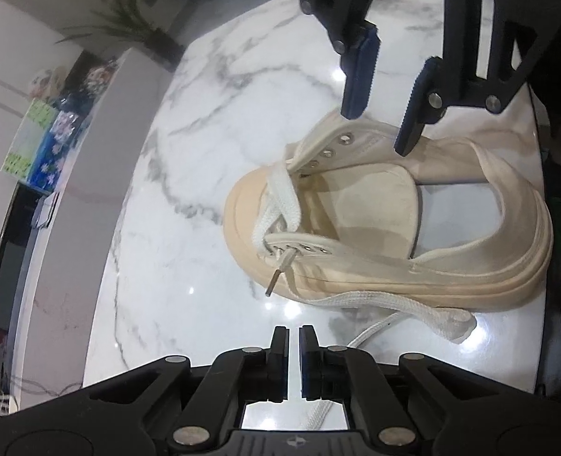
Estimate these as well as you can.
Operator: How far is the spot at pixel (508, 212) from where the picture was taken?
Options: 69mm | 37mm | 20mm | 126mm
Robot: 126mm
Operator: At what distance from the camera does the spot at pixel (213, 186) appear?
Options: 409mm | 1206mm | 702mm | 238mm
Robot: 409mm
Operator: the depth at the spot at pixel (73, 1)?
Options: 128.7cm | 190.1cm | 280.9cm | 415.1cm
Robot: 128.7cm
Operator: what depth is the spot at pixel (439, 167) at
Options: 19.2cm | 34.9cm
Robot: 19.2cm
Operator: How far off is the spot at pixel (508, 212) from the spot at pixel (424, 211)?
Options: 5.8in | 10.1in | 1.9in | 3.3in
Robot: 3.3in
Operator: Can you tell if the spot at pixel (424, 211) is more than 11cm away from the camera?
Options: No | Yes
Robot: Yes
